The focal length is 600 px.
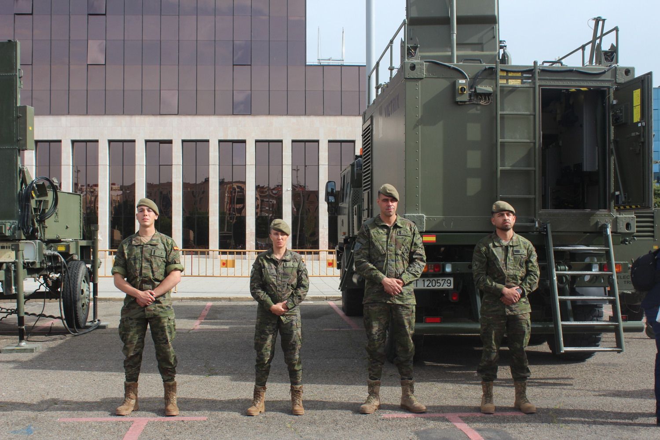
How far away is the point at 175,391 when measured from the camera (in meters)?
5.32

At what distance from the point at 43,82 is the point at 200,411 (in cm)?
3404

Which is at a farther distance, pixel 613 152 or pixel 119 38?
pixel 119 38

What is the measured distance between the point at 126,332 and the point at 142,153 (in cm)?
3079

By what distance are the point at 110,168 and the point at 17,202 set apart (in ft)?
89.5

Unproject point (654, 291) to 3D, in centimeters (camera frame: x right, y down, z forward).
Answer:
(285, 62, 529)

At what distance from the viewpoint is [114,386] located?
20.8ft

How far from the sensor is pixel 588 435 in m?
4.78

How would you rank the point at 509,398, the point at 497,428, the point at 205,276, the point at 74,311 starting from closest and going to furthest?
the point at 497,428, the point at 509,398, the point at 74,311, the point at 205,276

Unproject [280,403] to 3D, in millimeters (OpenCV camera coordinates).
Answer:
(-464, 1739, 5691)

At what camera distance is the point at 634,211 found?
25.5ft

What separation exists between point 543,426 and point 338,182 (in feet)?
93.7

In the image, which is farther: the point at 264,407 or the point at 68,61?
the point at 68,61

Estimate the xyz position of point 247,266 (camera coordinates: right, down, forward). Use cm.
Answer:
(-275, 154, 1994)

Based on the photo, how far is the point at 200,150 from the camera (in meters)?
34.7

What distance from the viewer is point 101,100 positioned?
34.5 meters

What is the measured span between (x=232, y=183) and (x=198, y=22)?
9.56m

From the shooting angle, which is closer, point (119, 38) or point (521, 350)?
point (521, 350)

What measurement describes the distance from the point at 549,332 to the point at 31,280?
1801cm

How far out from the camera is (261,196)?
1351 inches

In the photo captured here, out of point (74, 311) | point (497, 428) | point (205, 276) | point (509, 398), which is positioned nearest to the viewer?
point (497, 428)

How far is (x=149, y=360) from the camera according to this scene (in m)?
7.59

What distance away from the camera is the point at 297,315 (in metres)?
5.45
